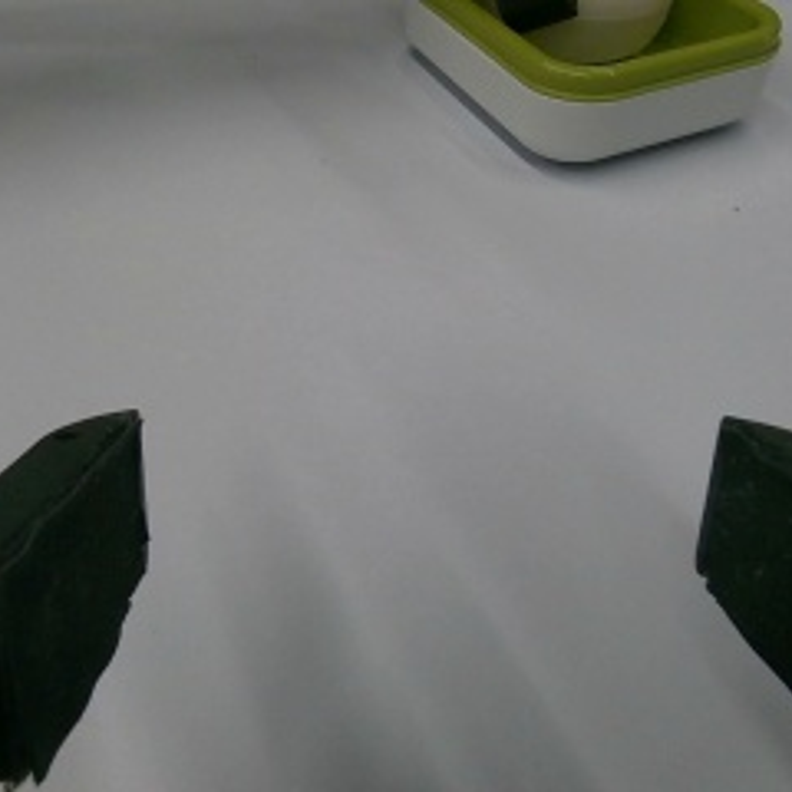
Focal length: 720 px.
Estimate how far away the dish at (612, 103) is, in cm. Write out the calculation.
Real size ≈ 10.5 cm
Opposite edges: (450, 80), (763, 80)
Apparent size = 763 − 450 = 313 px
Depth = focal length × real size ÷ apparent size = 720 × 10.5 ÷ 313 = 24.2 cm
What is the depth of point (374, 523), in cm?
16.1
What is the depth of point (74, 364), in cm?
19.9
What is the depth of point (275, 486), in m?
0.17
